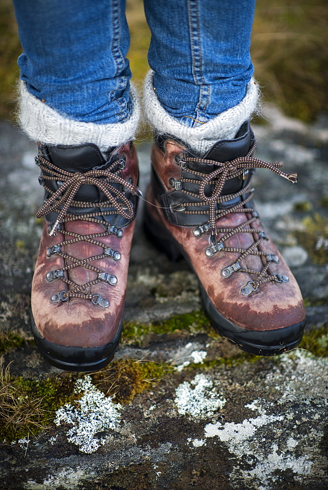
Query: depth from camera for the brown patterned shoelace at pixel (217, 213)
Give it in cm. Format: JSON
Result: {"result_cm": 54.2}
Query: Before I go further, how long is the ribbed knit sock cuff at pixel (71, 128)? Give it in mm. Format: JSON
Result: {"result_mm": 123}
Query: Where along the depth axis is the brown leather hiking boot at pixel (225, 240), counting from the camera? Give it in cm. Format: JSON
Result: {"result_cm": 53.9}
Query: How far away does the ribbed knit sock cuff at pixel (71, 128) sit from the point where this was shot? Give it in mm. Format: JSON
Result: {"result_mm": 472}
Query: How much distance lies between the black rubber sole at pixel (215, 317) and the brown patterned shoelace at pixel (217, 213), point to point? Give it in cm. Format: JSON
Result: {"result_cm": 12.1}
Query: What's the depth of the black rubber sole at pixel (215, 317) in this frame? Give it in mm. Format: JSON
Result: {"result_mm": 530}
